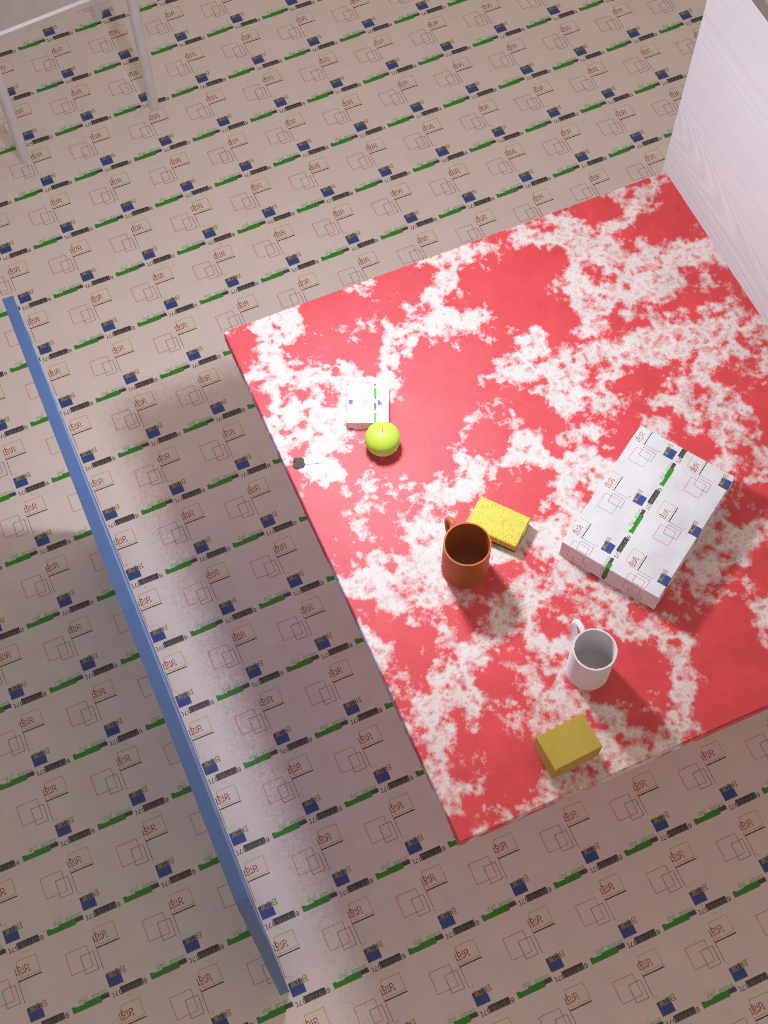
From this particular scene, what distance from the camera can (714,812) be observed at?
309.7cm

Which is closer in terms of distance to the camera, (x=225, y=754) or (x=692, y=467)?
(x=692, y=467)

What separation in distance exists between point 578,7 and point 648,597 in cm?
221.9

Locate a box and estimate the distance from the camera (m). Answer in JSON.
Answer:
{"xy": [366, 404], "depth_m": 2.757}

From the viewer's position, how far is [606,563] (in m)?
2.579

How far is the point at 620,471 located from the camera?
2.660 meters

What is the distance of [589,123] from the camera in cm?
392.9

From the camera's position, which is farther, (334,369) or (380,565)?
(334,369)

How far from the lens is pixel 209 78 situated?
4001mm

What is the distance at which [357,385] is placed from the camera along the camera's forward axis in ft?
9.107

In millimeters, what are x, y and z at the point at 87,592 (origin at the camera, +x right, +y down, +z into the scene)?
(-683, 186, 3324)

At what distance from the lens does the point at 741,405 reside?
278.6cm

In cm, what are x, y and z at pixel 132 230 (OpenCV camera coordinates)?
(-65.8, -73.6, 377.4)

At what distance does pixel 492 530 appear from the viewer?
2.640 m

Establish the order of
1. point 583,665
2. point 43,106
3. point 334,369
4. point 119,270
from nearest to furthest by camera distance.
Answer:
point 583,665
point 334,369
point 119,270
point 43,106

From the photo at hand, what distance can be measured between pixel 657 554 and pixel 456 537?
0.361m

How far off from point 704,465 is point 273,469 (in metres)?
1.172

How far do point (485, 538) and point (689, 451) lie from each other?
0.463 metres
